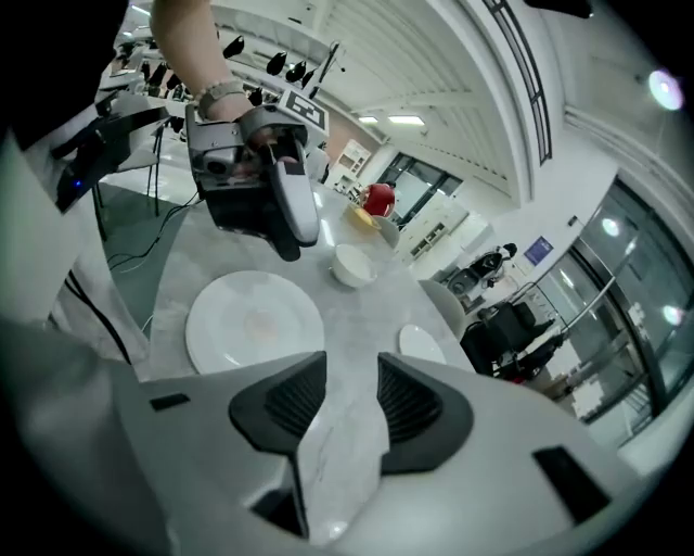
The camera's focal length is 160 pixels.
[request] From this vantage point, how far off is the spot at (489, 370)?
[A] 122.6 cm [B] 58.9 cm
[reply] [A]
